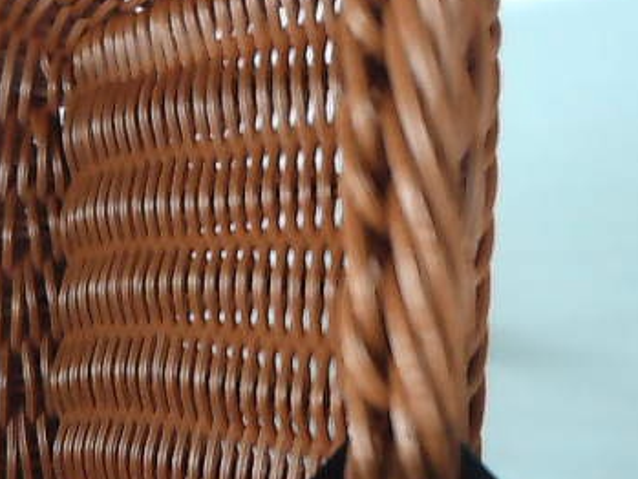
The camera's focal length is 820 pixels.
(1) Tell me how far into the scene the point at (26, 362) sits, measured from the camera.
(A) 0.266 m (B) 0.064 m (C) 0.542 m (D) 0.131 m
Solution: A
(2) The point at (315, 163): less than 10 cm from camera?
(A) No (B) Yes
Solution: A
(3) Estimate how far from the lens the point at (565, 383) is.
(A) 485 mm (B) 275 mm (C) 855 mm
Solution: B
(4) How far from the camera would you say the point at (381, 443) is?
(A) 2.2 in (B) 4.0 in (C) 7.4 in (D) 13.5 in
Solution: B
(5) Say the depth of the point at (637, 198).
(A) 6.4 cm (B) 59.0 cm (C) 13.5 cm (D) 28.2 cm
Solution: D
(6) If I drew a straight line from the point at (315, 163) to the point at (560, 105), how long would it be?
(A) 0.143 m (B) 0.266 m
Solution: A
